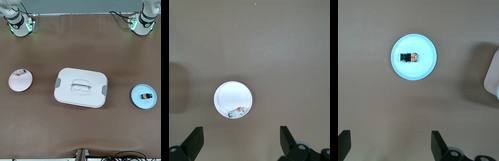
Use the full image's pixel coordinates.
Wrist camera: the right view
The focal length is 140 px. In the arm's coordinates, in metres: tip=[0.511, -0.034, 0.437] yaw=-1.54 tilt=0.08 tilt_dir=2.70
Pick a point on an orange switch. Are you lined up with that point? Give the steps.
Orange switch: pixel (409, 57)
Spot straight below the gripper: (401, 84)
Offset right in the picture: about 0.035 m
Offset up in the picture: about 0.116 m
Picture right, in the arm's axes = (cos(yaw), sin(yaw)) = (cos(-1.54), sin(-1.54)) = (0.031, -1.000)
Picture up, in the arm's axes = (-sin(yaw), cos(yaw)) = (1.000, 0.031)
Move = offset right * picture right + offset up * picture up = 0.035 * (0.031, -1.000) + 0.116 * (1.000, 0.031) = (0.117, -0.031) m
New position = tip + move = (0.511, -0.034) + (0.117, -0.031) = (0.628, -0.065) m
Length of the move = sqrt(0.117^2 + (-0.031)^2) = 0.121 m
Lined up (within 0.02 m)? 0.121 >= 0.02, so no
